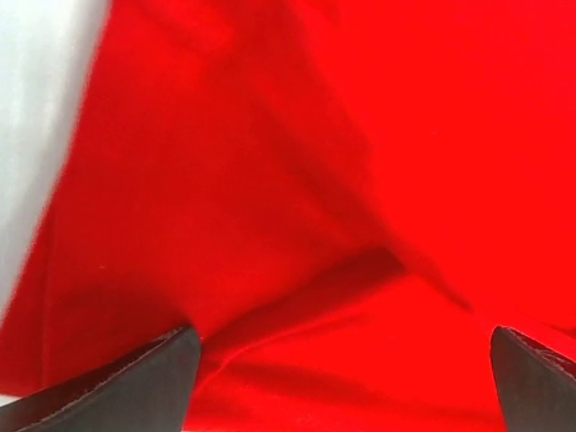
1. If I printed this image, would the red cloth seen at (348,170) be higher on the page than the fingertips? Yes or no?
Yes.
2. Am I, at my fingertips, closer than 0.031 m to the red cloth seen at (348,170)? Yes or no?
No.
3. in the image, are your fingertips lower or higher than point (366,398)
Higher.
